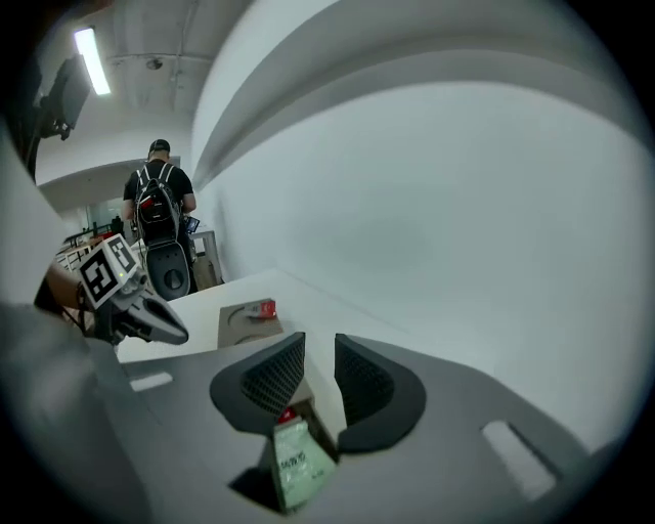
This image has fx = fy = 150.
The spot at (320,124): how much farther than the spot at (408,336)? Around 5.6cm.
The spot at (357,305): how much farther than the spot at (452,291)? Around 18.2cm.
The spot at (276,120): how much farther than the spot at (450,276)? Around 24.3cm.
please estimate depth for the spot at (326,285) Around 52.2cm.
How far is the spot at (276,120) to the spot at (357,305)? Around 79.0cm.
